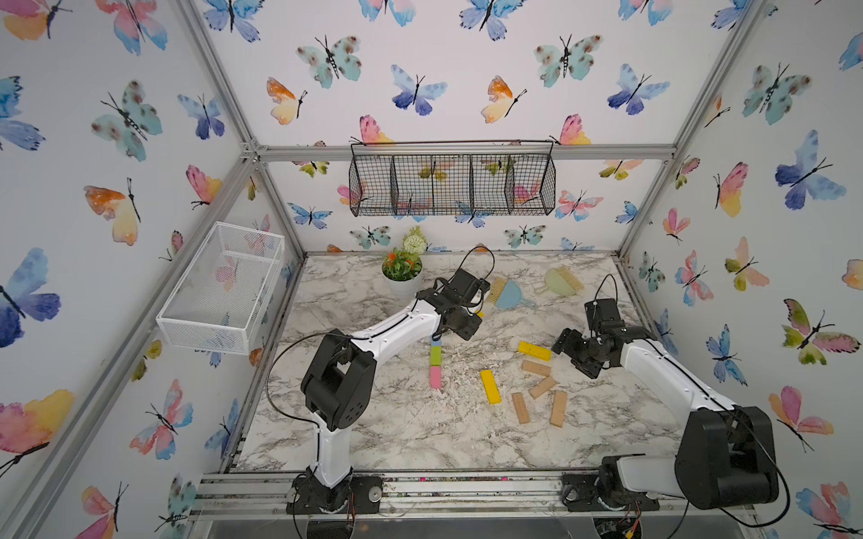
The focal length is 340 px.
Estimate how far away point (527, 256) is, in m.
1.235
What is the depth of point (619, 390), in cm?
91.0
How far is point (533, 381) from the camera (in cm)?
92.9
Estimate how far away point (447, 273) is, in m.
1.182
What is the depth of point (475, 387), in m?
0.917
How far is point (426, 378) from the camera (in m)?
0.931
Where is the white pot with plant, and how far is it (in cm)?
(402, 267), 97.2 cm
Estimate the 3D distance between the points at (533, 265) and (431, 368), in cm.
53.2
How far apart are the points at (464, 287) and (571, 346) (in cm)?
30.5
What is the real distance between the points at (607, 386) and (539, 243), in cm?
55.0
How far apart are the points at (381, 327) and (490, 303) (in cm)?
59.3
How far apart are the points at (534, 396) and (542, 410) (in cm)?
3.9
